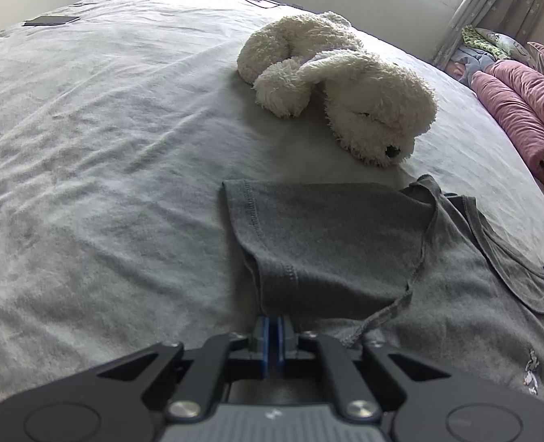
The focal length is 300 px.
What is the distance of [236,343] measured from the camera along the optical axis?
0.335 feet

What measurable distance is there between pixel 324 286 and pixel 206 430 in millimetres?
128

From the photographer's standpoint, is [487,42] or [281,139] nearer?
[281,139]

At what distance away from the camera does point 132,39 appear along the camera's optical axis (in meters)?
0.434

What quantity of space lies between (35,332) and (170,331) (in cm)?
8.3

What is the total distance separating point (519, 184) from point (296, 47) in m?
0.553

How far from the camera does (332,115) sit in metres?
0.317

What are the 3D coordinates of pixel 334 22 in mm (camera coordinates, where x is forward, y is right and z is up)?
(385, 93, 306)

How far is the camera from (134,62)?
0.360 m

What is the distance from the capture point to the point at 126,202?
0.199m

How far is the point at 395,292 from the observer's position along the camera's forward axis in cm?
19.8

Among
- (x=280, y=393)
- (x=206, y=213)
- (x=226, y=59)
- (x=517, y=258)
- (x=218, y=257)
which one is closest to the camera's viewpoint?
(x=280, y=393)

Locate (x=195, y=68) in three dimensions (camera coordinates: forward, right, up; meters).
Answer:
(0.371, -0.104, 0.213)

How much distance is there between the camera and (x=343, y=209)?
9.89 inches

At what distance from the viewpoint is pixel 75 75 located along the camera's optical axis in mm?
309

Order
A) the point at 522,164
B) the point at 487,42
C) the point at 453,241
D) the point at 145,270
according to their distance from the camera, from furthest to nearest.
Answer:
the point at 487,42, the point at 522,164, the point at 453,241, the point at 145,270

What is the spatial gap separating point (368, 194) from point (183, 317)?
19.4 cm

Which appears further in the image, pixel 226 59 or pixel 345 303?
pixel 226 59

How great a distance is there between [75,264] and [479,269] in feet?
1.156

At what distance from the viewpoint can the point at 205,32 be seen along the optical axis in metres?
0.522

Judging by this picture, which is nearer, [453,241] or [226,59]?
[453,241]

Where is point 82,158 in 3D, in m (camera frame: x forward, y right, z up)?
(0.215, -0.158, 0.056)

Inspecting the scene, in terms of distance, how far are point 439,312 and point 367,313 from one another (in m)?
0.078
